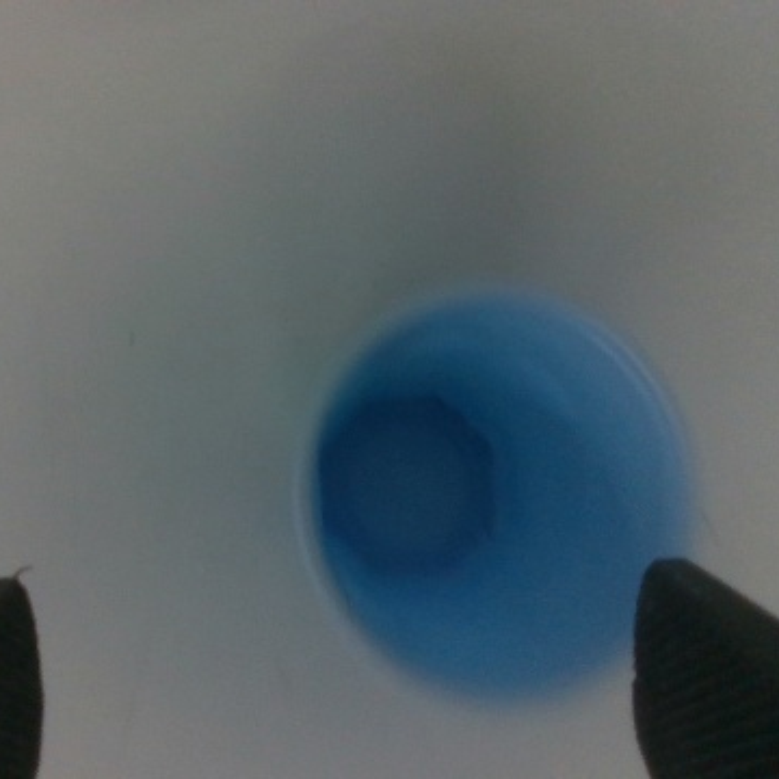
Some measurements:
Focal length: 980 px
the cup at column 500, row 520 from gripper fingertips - 132 mm
